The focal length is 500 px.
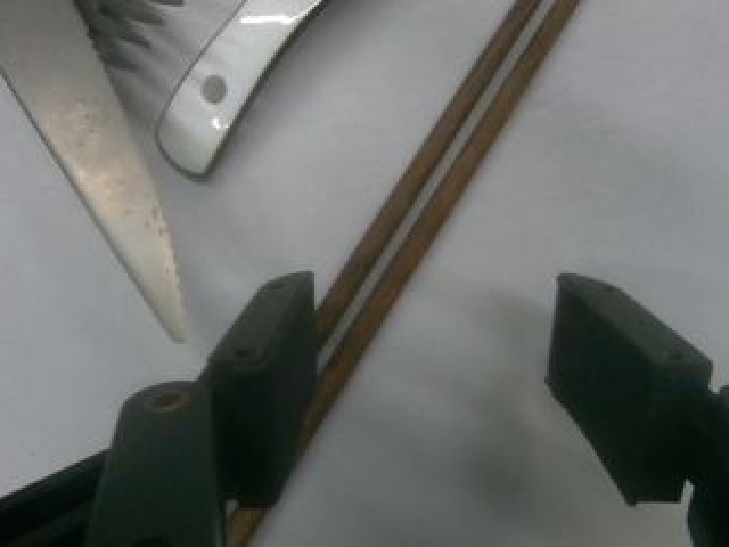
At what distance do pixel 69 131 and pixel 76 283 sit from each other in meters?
0.039

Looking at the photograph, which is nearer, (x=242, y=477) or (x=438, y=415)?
(x=242, y=477)

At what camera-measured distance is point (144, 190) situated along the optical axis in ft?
0.334

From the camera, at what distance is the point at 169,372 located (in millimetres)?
123

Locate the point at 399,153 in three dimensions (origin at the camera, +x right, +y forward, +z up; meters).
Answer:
(0.009, 0.121, 0.029)

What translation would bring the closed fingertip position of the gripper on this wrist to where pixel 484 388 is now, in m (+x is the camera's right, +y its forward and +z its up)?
(0.014, 0.006, -0.021)

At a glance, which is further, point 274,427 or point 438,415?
point 438,415

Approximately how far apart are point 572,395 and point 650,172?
6.5cm

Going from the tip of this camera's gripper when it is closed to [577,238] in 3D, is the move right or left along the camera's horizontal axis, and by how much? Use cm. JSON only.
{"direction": "right", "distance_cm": 3.7}

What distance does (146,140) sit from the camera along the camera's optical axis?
0.124 m

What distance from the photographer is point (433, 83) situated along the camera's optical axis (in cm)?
12.1

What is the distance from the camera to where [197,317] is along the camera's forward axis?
12.3 cm

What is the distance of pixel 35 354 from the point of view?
125mm

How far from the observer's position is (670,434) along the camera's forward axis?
0.067 meters

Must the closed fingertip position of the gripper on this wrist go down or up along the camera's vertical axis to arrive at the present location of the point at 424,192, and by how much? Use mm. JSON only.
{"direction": "up", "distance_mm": 26}

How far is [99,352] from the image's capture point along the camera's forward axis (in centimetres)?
12.4

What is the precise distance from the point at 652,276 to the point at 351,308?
7.3 centimetres

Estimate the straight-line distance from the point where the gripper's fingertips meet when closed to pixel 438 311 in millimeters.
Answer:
9

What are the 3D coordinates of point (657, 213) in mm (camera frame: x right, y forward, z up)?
(72, 117, 15)

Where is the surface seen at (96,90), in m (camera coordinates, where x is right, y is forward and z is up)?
(-0.056, 0.106, 0.038)

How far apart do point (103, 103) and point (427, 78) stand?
0.073 metres

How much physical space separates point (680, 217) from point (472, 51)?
0.065 metres

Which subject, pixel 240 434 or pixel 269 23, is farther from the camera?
pixel 269 23

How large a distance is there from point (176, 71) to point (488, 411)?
11.3 centimetres

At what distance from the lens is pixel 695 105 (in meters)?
0.117
